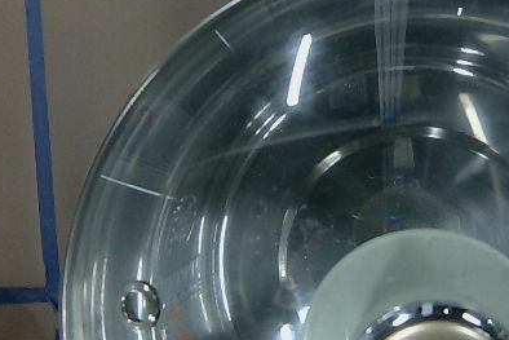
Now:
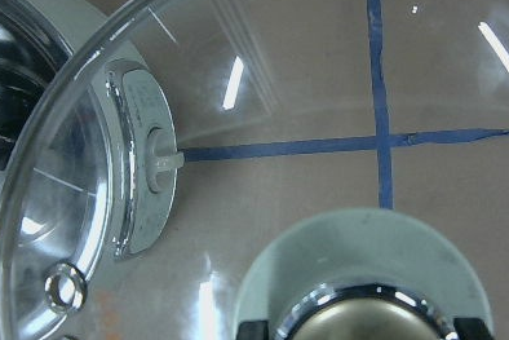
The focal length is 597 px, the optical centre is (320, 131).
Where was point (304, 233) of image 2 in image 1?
moved
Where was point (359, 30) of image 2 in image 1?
out of view
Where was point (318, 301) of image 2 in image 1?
moved
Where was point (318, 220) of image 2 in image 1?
moved
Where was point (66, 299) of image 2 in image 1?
moved
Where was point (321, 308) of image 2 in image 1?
moved
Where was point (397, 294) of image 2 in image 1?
moved
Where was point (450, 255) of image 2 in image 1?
moved
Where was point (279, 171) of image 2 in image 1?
out of view
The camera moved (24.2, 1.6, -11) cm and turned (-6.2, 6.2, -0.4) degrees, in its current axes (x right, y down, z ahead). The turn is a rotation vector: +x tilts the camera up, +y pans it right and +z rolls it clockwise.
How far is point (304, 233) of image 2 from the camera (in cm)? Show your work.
Match in image 1: it moved, so can't triangulate
Depth by eye ~ 16.9 cm
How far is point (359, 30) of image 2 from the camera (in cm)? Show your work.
Match in image 1: out of view, so can't triangulate
Depth by eye ~ 43.8 cm
